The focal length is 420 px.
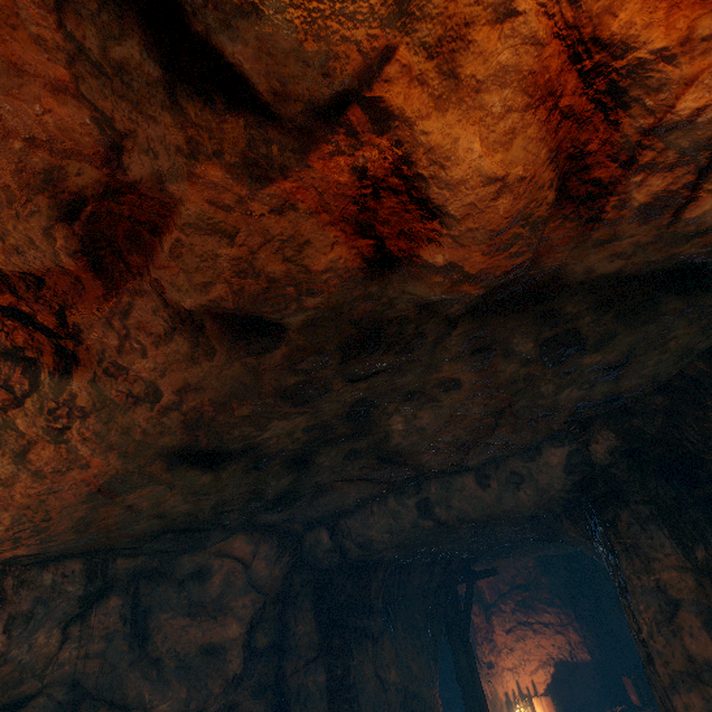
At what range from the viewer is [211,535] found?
21.7 feet

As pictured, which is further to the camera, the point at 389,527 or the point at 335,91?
the point at 389,527

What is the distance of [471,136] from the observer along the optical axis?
1867 millimetres

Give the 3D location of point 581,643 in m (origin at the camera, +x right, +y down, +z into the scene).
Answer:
(7.02, 8.91, 13.01)

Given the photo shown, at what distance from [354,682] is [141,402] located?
7.39m

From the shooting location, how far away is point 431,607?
10.8 m

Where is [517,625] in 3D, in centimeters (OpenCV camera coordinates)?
(550, 909, 1424)

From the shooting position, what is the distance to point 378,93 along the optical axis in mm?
1684

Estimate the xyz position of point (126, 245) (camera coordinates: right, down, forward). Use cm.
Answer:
(-132, -65, 245)

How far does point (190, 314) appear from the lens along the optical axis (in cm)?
285

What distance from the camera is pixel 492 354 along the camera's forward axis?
4314mm

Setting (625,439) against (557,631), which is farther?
(557,631)

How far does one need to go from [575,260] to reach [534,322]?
89 centimetres

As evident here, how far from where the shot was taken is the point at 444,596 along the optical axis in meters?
10.9

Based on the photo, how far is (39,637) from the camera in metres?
5.96

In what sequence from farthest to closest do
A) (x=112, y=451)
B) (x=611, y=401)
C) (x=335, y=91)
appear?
(x=611, y=401), (x=112, y=451), (x=335, y=91)

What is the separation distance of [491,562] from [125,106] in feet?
45.2

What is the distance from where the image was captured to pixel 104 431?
3513 millimetres

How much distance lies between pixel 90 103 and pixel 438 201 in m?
1.60

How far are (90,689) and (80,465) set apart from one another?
194 inches

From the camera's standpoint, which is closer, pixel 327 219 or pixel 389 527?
pixel 327 219

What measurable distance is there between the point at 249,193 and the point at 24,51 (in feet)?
3.22

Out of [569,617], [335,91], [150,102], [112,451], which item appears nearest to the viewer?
[335,91]
